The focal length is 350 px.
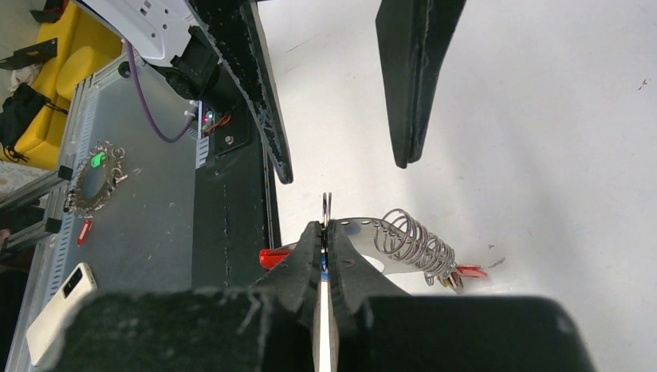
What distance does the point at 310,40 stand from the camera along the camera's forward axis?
550 mm

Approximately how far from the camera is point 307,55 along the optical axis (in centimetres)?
54.1

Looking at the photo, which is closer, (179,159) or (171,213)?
(171,213)

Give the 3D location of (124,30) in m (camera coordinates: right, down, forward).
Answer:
(-0.256, -0.195, 0.429)

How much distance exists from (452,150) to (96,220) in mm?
649

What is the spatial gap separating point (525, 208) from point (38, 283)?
2.774ft

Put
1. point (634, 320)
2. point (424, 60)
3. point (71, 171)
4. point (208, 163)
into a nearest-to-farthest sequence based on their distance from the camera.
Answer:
point (424, 60) < point (634, 320) < point (208, 163) < point (71, 171)

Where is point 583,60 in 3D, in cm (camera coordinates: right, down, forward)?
(26.2, -12.9, 35.1)

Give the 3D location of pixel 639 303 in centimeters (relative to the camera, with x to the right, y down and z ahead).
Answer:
(24.4, 9.2, 26.8)

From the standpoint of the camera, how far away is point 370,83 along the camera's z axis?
466 mm

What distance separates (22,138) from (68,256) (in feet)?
6.426

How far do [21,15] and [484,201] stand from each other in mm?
3401

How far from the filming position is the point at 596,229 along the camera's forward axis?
0.297 meters

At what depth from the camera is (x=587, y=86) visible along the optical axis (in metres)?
0.341

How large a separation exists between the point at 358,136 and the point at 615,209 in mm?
271

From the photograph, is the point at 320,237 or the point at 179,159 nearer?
the point at 320,237

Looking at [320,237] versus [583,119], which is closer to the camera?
[320,237]

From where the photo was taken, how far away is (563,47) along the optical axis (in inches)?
14.36

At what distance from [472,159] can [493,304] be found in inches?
14.33

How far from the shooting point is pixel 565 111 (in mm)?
341

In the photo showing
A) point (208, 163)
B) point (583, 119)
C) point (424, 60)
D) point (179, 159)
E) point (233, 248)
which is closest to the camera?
point (424, 60)

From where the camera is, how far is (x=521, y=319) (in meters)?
0.031

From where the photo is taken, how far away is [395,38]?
0.120 m
